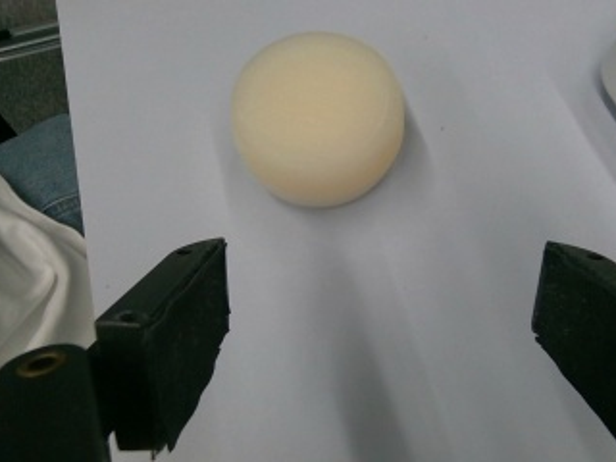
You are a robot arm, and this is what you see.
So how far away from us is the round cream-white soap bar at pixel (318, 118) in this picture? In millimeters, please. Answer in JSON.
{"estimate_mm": 144}
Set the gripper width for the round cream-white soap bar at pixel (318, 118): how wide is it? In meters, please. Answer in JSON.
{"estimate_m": 0.062}
